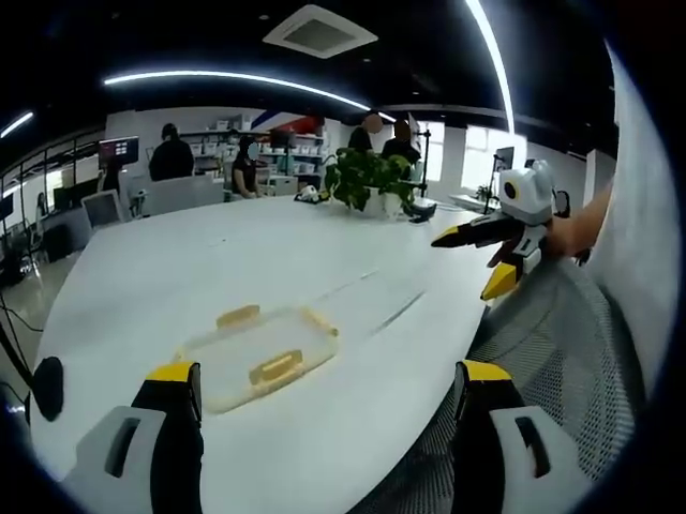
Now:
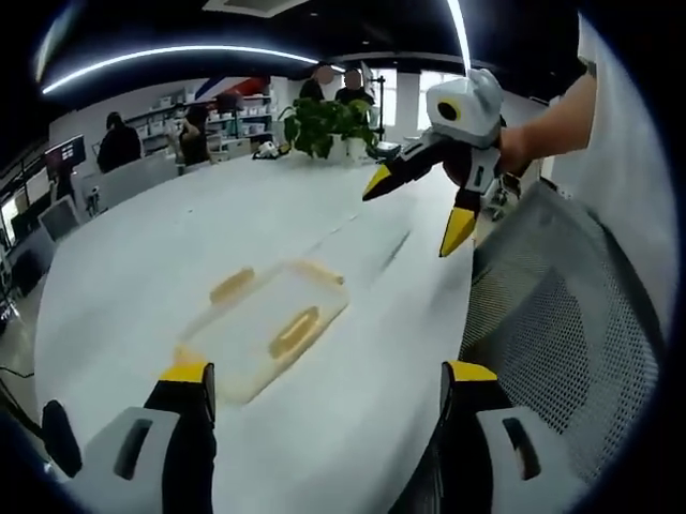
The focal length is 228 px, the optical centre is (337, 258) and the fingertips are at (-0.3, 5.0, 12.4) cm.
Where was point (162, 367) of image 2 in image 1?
[155, 364]
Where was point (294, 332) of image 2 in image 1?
[274, 367]
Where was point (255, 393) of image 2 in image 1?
[232, 407]
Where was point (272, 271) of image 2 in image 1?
[274, 313]
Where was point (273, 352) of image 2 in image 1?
[253, 379]
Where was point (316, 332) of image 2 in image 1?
[298, 372]
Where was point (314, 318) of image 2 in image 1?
[297, 360]
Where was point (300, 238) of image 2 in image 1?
[315, 285]
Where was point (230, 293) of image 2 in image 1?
[234, 323]
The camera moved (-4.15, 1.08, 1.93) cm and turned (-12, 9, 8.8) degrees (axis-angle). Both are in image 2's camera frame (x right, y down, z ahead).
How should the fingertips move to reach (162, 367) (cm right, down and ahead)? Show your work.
Same point in image 1: (155, 364)
Lens distortion: too large to triangulate
Depth by eye ≈ 15.6 cm
Right of the camera ≈ -17.5 cm
Down from the camera ≈ 10.9 cm
Offset = (right, down, depth) − fingertips = (-17.5, 10.9, 15.6) − (-0.3, 5.0, 12.4) = (-17.2, 5.9, 3.2) cm
Between the fingers? no
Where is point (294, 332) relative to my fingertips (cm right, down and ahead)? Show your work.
Same point in image 1: (274, 367)
Lens distortion: too large to triangulate
Depth by eye ≈ 18.0 cm
Right of the camera ≈ -3.6 cm
Down from the camera ≈ 6.1 cm
Offset = (right, down, depth) − fingertips = (-3.6, 6.1, 18.0) − (-0.3, 5.0, 12.4) = (-3.3, 1.1, 5.6) cm
Between the fingers? no
